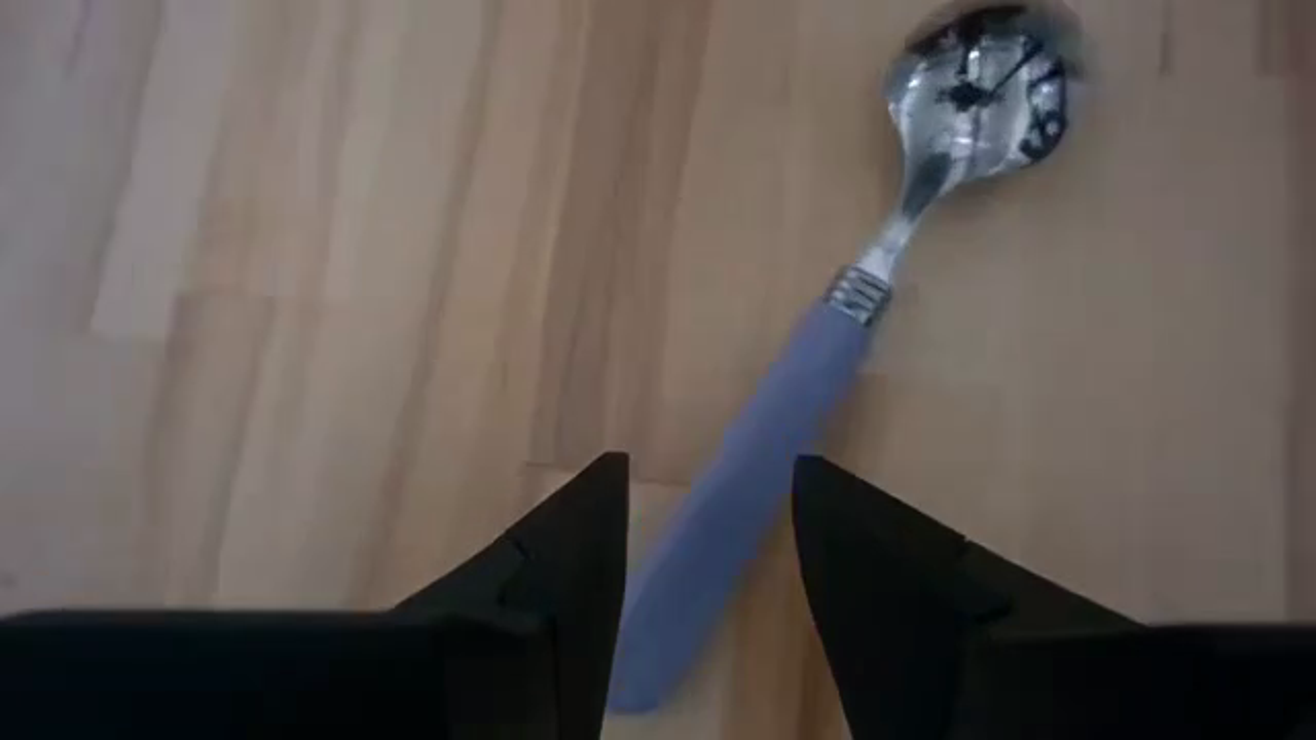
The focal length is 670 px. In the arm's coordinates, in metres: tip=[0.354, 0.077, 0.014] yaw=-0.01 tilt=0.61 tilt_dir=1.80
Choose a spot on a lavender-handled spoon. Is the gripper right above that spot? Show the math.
Lavender-handled spoon: pixel (823, 389)
Spot straight below the gripper: (731, 498)
Offset right in the picture ≈ 0.019 m
Offset up in the picture ≈ 0.019 m
Picture right, in the arm's axes = (cos(yaw), sin(yaw)) = (cos(-0.01), sin(-0.01)) = (1.000, -0.010)
Picture up, in the arm's axes = (-sin(yaw), cos(yaw)) = (0.010, 1.000)
Move = offset right × picture right + offset up × picture up = 0.019 × (1.000, -0.010) + 0.019 × (0.010, 1.000) = (0.019, 0.019) m
New position = tip + move = (0.354, 0.077) + (0.019, 0.019) = (0.373, 0.096) m
Length of the move = √(0.019² + 0.019²) = 0.027 m
Lined up (within 0.02 m)? 0.027 ≥ 0.02, so no
